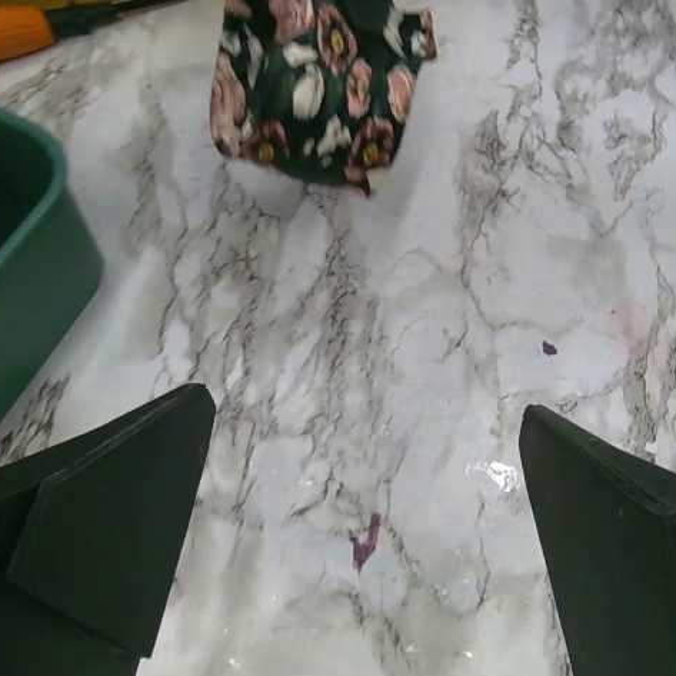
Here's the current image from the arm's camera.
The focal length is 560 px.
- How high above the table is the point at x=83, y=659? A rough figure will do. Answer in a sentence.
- Measured up from the table, the point at x=83, y=659 is at 7 inches.
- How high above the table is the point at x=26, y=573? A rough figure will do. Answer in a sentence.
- Measured up from the table, the point at x=26, y=573 is at 8 inches.
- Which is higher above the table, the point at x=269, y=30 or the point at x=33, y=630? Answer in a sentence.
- The one that's higher is the point at x=33, y=630.
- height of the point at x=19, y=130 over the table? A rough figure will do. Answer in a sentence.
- The point at x=19, y=130 is 3 inches above the table.
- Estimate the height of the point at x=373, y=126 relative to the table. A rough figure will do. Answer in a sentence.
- Measured up from the table, the point at x=373, y=126 is at 4 inches.
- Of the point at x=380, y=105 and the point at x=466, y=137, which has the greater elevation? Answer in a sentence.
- The one that's higher is the point at x=380, y=105.
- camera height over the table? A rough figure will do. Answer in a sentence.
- The lens's height over the table is 11 inches.
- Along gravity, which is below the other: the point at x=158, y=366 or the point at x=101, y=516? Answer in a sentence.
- Of the point at x=158, y=366 and the point at x=101, y=516, the point at x=158, y=366 is lower.
